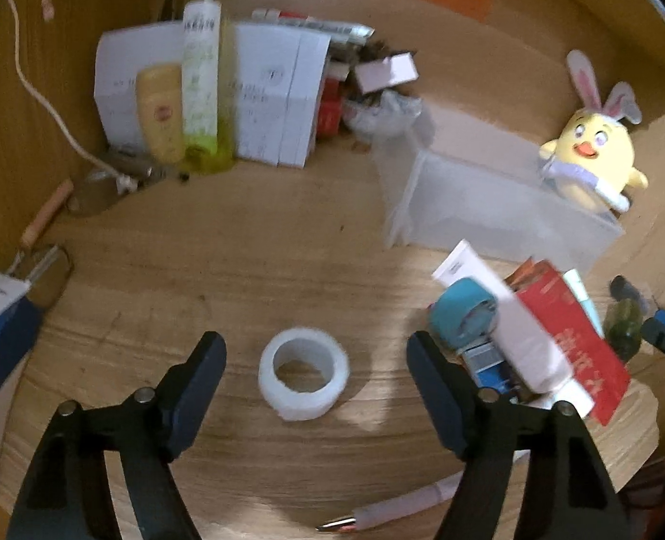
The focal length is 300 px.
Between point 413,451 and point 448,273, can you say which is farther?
point 448,273

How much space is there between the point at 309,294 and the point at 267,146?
6.46 inches

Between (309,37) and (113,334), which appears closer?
(113,334)

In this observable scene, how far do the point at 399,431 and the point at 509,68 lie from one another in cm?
49.8

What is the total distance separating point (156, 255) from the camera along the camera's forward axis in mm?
175

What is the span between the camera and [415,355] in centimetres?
10.2

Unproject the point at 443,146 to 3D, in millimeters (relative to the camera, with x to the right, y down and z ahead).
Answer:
(132, -143, 306)

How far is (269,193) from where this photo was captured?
0.240m

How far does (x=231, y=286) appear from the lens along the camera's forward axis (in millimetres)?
171

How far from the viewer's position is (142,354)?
0.129m

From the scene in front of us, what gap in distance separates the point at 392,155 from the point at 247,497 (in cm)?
24.9

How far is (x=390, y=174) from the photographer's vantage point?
23.0 centimetres

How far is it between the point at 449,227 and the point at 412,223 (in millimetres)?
30

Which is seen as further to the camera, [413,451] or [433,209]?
[433,209]

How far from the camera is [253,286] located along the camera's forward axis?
0.173 metres

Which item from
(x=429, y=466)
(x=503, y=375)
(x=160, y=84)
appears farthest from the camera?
(x=160, y=84)

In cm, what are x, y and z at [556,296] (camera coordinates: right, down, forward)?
(15.7, 2.0, 16.2)

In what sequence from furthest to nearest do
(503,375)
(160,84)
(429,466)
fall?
(160,84)
(503,375)
(429,466)

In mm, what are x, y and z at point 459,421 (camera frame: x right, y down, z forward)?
(35, 41, 66)

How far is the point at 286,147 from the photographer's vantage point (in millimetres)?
259

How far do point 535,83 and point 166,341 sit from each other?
580 millimetres

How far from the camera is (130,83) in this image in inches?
7.23

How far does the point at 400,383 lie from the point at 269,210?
0.518 ft
